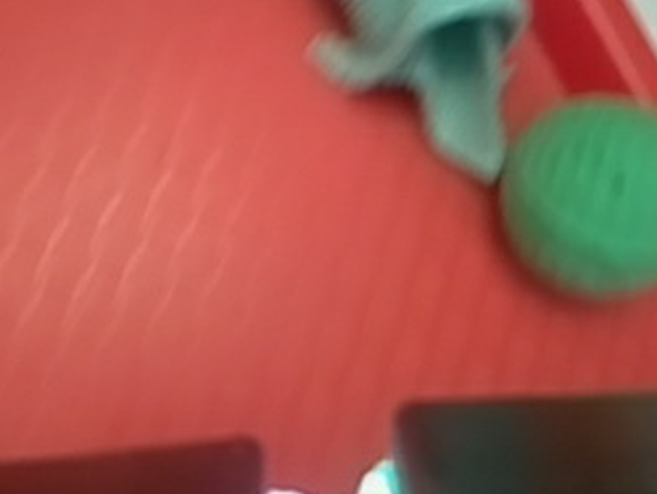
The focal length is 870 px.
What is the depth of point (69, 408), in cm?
17.5
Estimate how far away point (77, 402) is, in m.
0.17
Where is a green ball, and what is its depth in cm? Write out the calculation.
Pixel: (602, 183)
Edges: (604, 99), (604, 297)
Span in pixels = 297 - 99 = 198 px
Actual span ≈ 4.1 cm
Distance = focal length × actual span / span in pixels = 870 × 4.1 / 198 = 18.0 cm
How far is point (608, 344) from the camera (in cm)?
19.9
